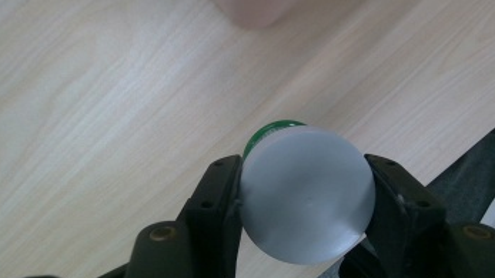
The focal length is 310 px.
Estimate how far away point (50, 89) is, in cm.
20.5
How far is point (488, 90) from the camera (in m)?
0.25
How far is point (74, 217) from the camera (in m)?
0.23
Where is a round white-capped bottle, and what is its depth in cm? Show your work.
Location: (305, 196)
Endpoints: (283, 261), (325, 129)
Apparent size = √((325 - 283)² + (261 - 129)²) = 139 px
Real size ≈ 4.1 cm
Depth = focal length · real size / apparent size = 310 · 4.1 / 139 = 9.1 cm
